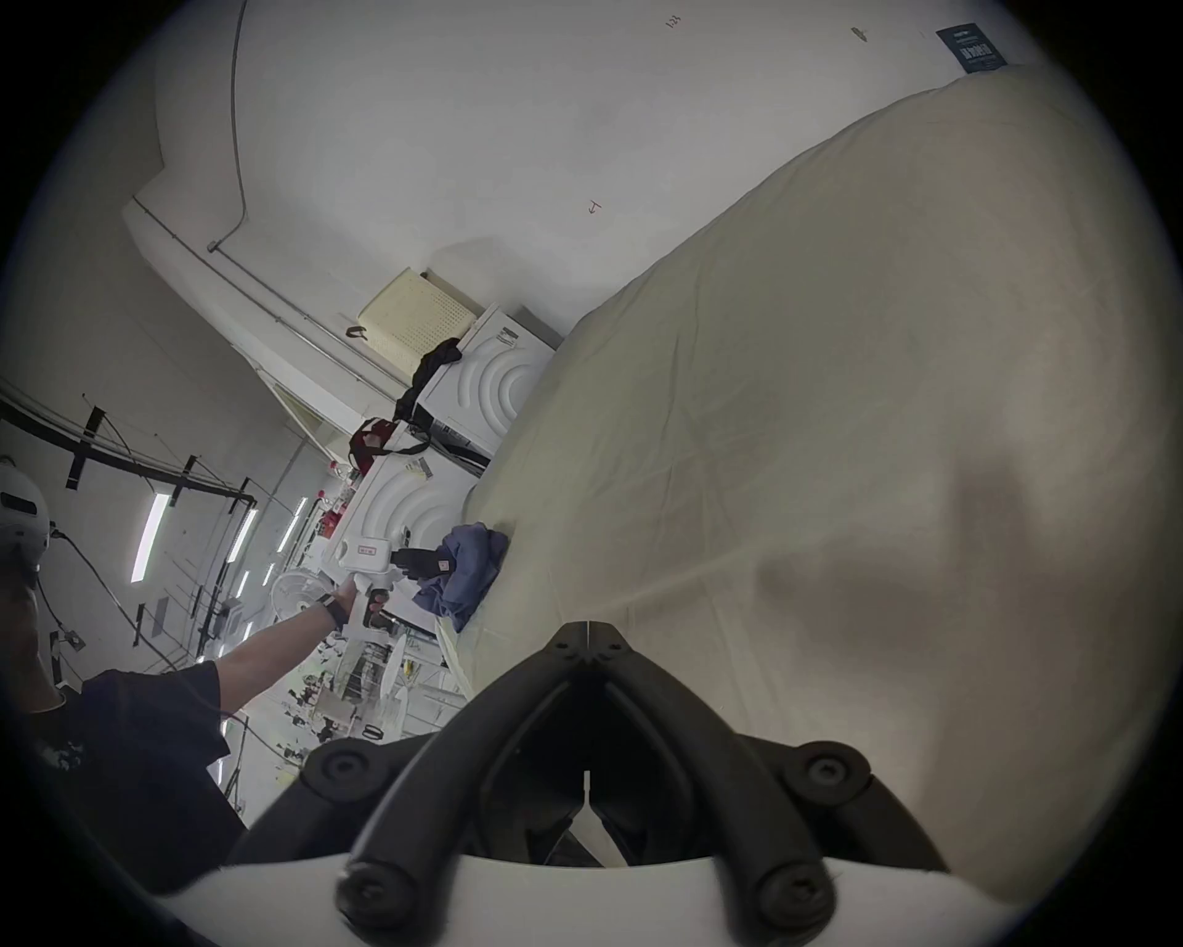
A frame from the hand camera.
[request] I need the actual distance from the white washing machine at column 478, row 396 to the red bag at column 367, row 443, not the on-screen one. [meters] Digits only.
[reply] 0.438
